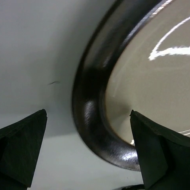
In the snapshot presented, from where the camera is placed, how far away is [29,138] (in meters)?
0.111

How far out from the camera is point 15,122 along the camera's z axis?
108mm

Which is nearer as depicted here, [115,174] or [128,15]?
[128,15]

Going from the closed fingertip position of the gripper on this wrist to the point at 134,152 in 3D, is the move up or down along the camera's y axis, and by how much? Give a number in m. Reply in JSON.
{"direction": "down", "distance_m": 0.045}

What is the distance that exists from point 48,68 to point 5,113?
0.067 m

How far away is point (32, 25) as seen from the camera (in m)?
0.104

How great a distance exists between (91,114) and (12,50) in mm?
77

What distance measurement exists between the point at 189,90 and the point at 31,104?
0.156 metres

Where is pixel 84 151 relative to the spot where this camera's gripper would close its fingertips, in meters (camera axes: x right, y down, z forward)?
(-0.007, 0.054, 0.051)

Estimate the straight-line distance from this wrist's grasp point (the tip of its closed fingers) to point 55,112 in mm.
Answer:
33

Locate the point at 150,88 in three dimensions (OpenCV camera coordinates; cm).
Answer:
(5.3, -0.7, 14.8)

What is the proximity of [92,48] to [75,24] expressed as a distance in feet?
0.088

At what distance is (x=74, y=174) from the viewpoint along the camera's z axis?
0.772 feet

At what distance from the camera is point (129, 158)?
171mm

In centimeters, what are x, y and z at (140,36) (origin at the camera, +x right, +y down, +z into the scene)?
(3.4, -4.4, 11.6)

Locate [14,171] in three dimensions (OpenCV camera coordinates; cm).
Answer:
(-4.8, 4.5, 9.0)

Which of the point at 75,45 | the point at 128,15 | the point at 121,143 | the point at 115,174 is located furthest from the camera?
the point at 115,174

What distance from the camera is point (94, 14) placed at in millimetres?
104

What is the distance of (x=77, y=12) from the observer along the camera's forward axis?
0.102 meters

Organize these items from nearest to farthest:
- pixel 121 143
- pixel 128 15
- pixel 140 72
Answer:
pixel 128 15 < pixel 140 72 < pixel 121 143

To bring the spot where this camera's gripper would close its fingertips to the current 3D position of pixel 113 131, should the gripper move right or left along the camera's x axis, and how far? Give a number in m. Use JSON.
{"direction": "right", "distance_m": 0.025}

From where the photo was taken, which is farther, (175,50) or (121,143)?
(121,143)

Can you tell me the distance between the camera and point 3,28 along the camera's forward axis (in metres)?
0.103

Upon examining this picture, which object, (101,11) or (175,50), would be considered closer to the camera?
(101,11)

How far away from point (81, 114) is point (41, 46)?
60 mm

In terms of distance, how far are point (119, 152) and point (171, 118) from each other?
73 millimetres

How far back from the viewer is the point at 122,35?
0.304ft
